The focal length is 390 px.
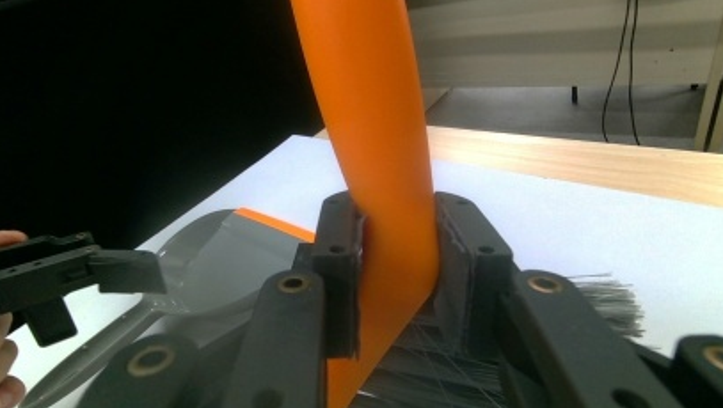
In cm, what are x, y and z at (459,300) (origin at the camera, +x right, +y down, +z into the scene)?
(2.1, 2.0, 8.2)

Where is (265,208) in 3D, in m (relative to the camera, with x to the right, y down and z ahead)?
(-0.117, 0.005, 0.470)

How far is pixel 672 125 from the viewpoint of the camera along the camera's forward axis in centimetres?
135.3

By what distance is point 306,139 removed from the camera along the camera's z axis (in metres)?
0.594

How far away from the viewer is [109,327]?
31.7 centimetres

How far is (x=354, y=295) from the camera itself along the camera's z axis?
0.075 meters

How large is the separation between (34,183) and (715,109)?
1.712 metres

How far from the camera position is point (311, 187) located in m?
0.478

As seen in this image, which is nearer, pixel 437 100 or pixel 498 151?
pixel 498 151

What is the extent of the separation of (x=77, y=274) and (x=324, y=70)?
0.198 metres

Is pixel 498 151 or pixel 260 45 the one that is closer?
pixel 498 151

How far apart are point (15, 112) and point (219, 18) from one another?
17.90 inches

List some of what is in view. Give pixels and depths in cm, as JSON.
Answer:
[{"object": "dustpan", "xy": [205, 275], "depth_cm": 39.5}]

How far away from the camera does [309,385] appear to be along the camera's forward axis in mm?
47

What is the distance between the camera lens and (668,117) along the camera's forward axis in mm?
1386

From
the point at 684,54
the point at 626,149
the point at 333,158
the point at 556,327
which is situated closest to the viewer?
the point at 556,327

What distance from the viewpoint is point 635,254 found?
0.888 ft

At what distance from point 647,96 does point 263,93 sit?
1491 mm
